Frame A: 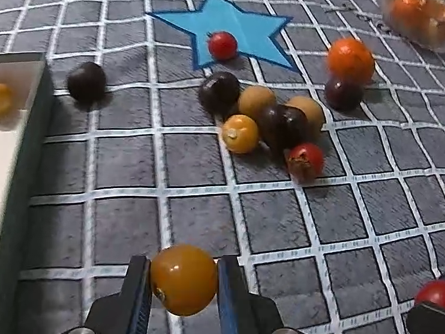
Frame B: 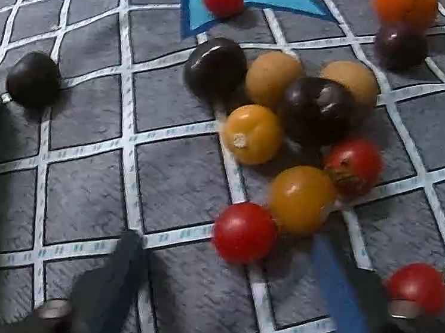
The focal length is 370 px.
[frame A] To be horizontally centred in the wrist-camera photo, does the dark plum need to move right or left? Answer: right
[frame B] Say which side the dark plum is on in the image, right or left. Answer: right
